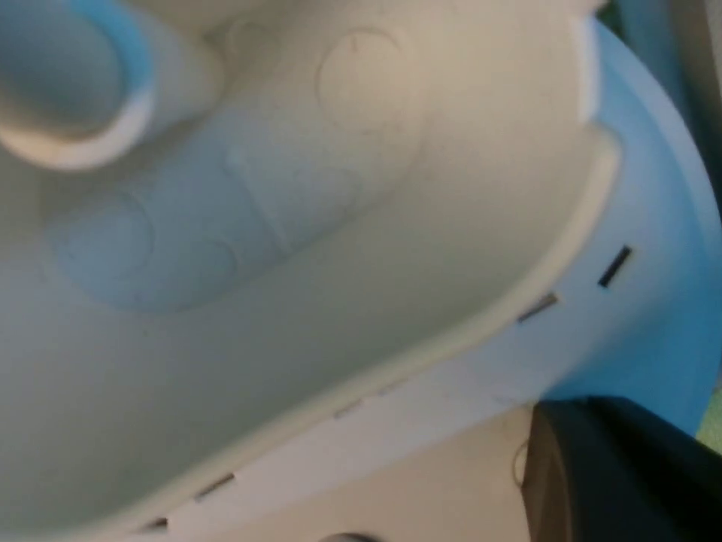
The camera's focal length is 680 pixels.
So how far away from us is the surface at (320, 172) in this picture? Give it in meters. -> Somewhere near 0.114 meters.
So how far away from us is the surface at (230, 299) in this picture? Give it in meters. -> Somewhere near 0.114 meters.
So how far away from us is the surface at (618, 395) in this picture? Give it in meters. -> Somewhere near 0.116 meters.
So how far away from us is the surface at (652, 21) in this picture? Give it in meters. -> Somewhere near 0.130 meters.
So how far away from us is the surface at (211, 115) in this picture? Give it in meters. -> Somewhere near 0.111 meters.
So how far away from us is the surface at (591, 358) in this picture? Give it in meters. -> Somewhere near 0.121 meters.
